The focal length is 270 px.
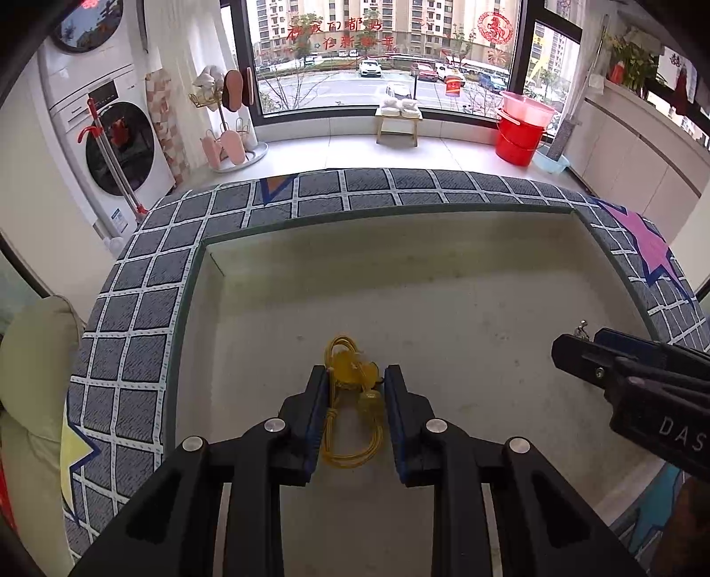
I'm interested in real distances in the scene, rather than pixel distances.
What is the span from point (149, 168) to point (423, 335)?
1620 mm

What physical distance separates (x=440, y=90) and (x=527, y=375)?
1.91 meters

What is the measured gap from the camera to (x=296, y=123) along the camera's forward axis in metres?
1.46

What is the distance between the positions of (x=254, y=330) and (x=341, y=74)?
1.83 meters

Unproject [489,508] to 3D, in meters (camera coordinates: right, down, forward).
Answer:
(0.063, 0.098, 0.092)

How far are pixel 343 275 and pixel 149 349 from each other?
141 mm

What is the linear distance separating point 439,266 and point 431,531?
0.15m

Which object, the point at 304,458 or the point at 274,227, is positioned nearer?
the point at 304,458

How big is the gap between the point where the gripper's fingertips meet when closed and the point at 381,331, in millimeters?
29

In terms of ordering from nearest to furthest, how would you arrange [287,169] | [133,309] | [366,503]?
[366,503] → [133,309] → [287,169]

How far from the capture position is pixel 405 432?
71 mm

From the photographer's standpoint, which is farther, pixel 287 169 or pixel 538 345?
pixel 287 169

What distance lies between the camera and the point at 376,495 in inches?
3.95

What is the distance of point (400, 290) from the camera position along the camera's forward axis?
0.531ft

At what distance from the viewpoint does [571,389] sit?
0.12 meters

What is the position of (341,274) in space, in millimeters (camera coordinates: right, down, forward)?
(-10, -18, 168)

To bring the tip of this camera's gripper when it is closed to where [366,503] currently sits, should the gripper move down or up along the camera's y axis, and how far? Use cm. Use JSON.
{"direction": "down", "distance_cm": 5.4}

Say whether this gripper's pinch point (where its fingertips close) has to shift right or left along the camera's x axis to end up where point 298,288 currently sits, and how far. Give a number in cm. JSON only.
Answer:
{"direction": "left", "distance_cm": 3.6}

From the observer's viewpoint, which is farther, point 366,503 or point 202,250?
point 202,250

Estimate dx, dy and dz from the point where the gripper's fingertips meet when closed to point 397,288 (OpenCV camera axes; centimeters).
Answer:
(2.4, -4.4, 3.2)

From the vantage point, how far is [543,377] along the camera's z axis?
0.13 m

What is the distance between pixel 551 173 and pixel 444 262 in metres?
1.96

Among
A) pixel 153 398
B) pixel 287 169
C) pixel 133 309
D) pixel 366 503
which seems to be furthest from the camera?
pixel 287 169

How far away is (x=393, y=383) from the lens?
0.10 m

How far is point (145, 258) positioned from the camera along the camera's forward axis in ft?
0.62

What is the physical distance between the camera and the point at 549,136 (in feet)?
4.33

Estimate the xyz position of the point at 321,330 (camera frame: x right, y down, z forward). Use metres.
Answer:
(-0.020, 0.014, 0.149)
